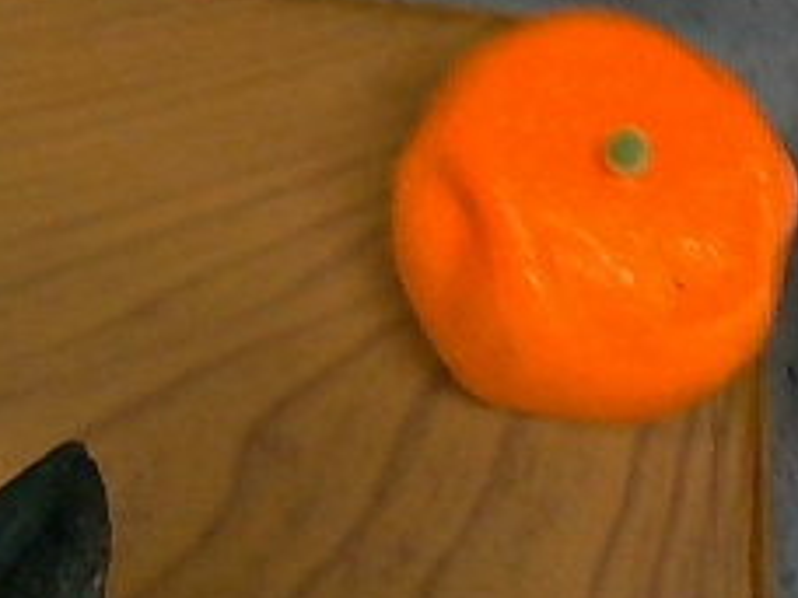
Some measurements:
the orange located at (593, 183) width, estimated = 68 millimeters.
camera range to the orange located at (593, 183) = 228 millimeters.
